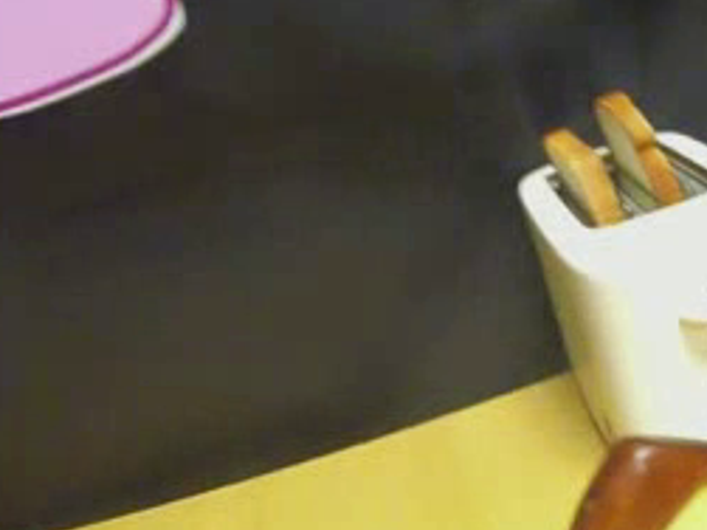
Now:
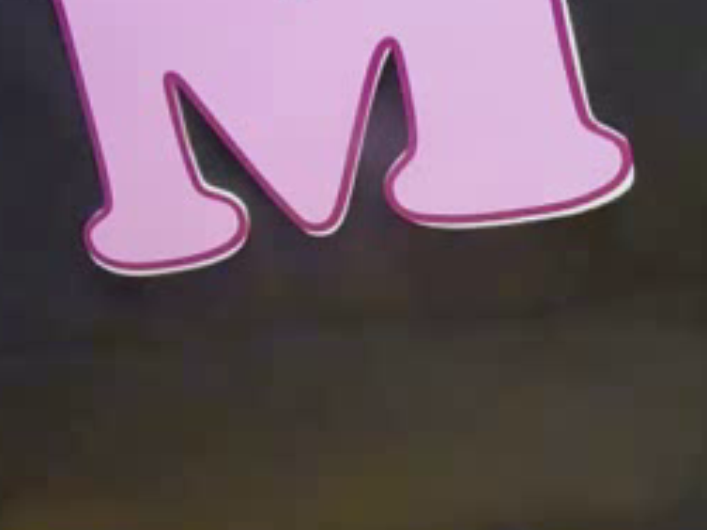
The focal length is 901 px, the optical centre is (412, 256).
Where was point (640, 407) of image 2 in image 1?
[283, 279]
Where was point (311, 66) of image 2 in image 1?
out of view
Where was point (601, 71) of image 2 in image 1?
out of view
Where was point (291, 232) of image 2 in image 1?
out of view
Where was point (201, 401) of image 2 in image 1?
out of view
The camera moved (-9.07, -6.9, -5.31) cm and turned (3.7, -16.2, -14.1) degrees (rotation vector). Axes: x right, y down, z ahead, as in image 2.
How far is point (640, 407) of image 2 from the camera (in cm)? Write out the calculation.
Same point in image 1: (283, 279)
Lens distortion: too large to triangulate
Depth ~ 62.2 cm
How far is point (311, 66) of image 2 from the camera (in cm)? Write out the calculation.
Same point in image 1: out of view, so can't triangulate
Depth ~ 52.4 cm
